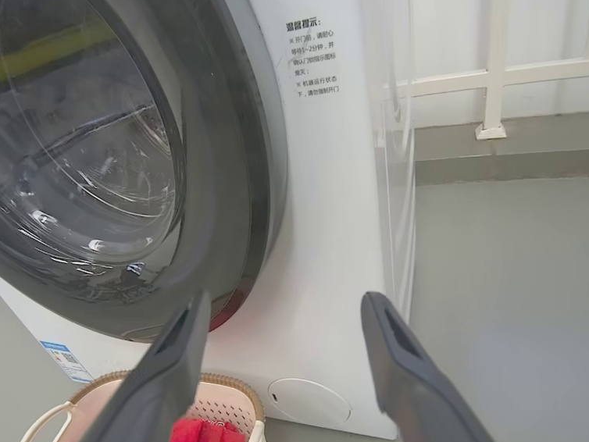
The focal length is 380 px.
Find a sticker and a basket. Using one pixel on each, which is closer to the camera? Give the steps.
Sticker: at (313, 66), depth ≈ 24.4 cm
Basket: at (226, 402), depth ≈ 46.7 cm
Compare the depths: 24.4 < 46.7
Closer to the camera: sticker
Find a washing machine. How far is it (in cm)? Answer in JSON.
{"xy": [136, 113], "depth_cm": 34.7}
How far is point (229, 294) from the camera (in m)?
0.330
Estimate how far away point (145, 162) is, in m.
0.377
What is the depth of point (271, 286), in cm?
37.0
